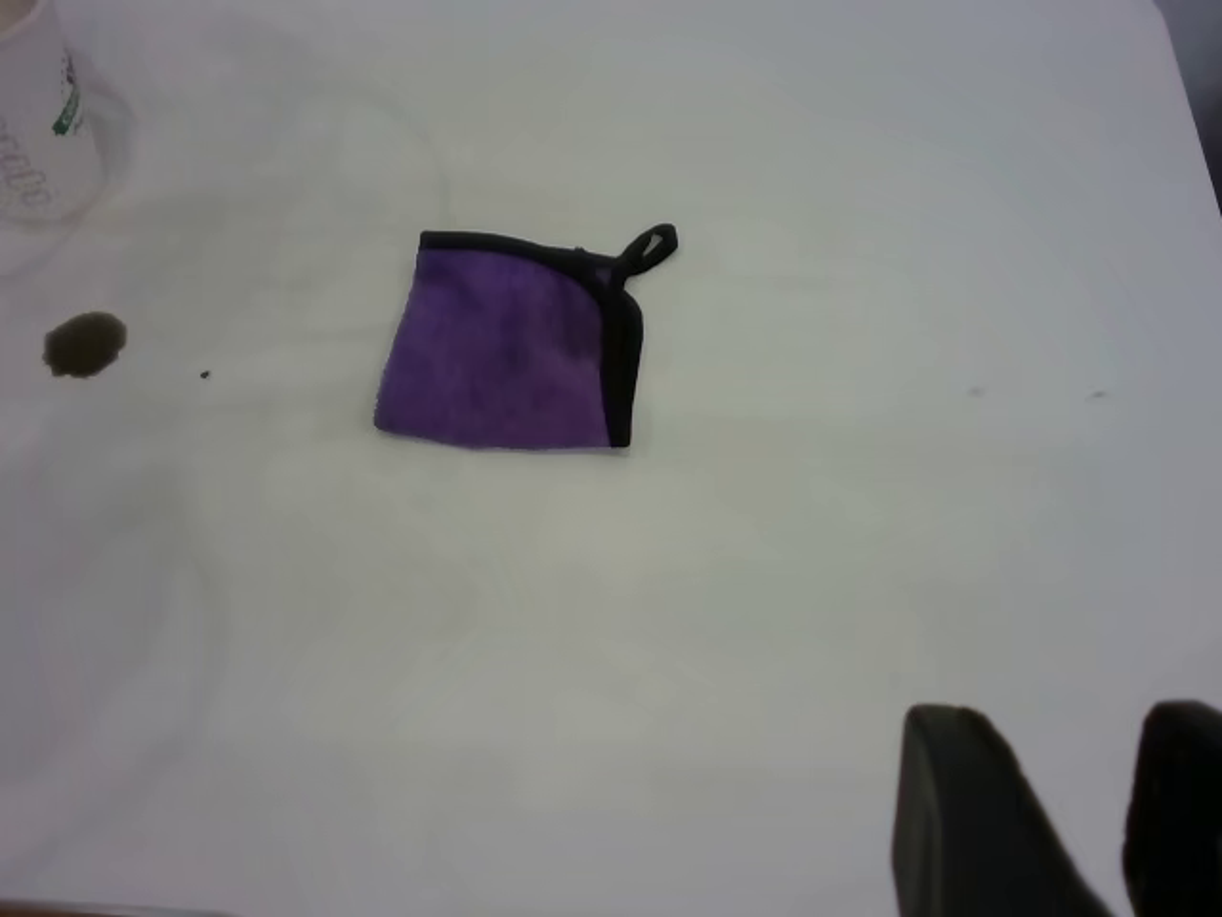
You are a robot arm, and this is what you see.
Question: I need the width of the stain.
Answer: It measures about 40 mm.

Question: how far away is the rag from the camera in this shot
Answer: Approximately 552 mm.

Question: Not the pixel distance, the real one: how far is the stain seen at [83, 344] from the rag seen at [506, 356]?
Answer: Best guess: 207 mm.

